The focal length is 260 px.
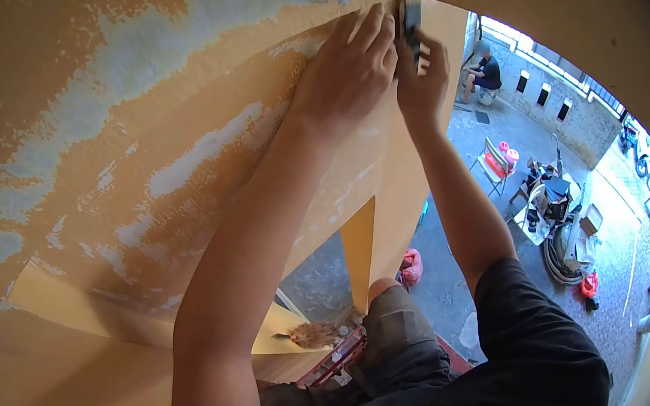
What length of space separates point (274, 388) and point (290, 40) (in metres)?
0.759

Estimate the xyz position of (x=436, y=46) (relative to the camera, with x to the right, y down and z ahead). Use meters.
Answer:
(0.144, -0.194, 0.266)

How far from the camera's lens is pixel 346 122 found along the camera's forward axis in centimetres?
24.3

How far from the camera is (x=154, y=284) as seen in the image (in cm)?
24.5

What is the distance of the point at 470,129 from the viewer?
3.564 metres

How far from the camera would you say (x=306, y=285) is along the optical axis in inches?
103.68

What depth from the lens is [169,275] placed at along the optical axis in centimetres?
25.6

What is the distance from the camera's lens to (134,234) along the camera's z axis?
0.634 ft

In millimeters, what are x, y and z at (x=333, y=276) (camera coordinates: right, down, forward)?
(93, 750, 2650)

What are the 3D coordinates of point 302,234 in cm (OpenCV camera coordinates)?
(-3.7, 5.1, 42.3)

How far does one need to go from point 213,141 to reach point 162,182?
0.056 metres

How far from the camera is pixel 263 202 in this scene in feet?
0.721

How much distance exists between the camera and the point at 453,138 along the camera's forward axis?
3.456 metres

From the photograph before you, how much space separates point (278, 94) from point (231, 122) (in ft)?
0.170

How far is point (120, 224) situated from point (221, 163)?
11.1 cm

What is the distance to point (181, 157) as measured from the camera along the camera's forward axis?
0.191m
